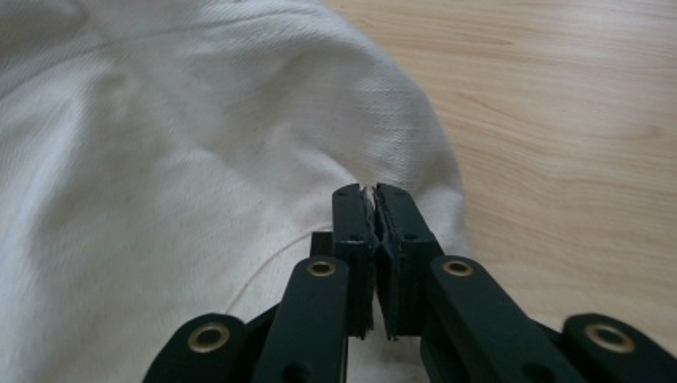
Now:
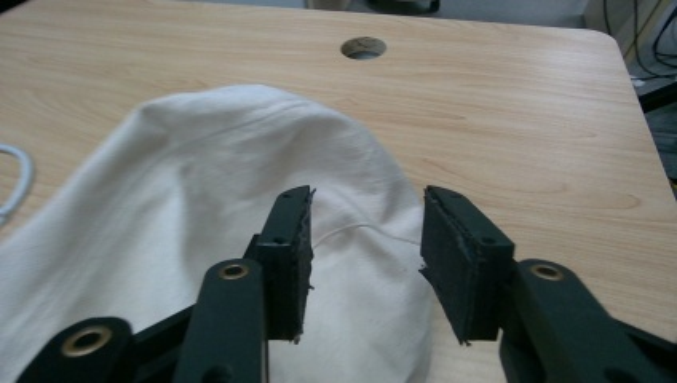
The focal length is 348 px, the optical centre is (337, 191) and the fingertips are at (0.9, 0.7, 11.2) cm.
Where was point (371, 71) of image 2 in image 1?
out of view
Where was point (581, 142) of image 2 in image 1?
[672, 74]
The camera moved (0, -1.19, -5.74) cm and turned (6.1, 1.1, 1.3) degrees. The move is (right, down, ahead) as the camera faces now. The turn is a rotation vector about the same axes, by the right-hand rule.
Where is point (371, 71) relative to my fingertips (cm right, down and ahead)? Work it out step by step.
In image 1: out of view, so can't triangulate
Depth ~ 34.5 cm
Right of the camera = (x - centre x) * depth / focal length = (371 - 337) * 34.5 / 348 = 3.4 cm
Down from the camera = (y - centre y) * depth / focal length = (71 - 191) * 34.5 / 348 = -11.9 cm
From the fingertips = (right, down, depth) - fingertips = (3.4, -11.9, 34.5) - (0.9, 0.7, 11.2) = (2.5, -12.6, 23.3) cm
If I closed now, would that point be between the fingertips? no
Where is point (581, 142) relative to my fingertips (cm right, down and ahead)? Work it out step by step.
In image 1: (672, 74)
Lens distortion: small
Without the rotation = (672, 74) rotated by (-6.1, -1.1, -1.3) degrees = (647, 109)
Parallax in x = 647 - 581 = 66 px
Pixels from centre = 647 - 337 = 310 px
Depth = (focal length * move right - pixels from centre * move ahead) / parallax = (348 * 0 - 310 * (-5.74)) / 66 = (0 - (-1779.4)) / 66 = 1779.4 / 66 = 27.0 cm
Right of the camera ~ 19.1 cm
Down from the camera ~ -3.8 cm
From the fingertips = (right, down, depth) - fingertips = (19.1, -3.8, 27.0) - (0.9, 0.7, 11.2) = (18.2, -4.5, 15.8) cm
If I closed now, would that point be between the fingertips? no
